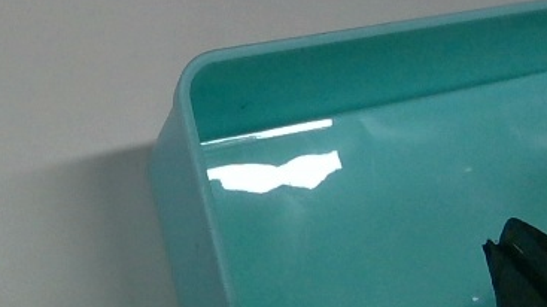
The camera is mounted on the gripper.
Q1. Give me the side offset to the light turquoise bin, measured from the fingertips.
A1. Right: 0.070 metres.

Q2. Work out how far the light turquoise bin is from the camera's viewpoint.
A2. Roughly 0.306 metres.

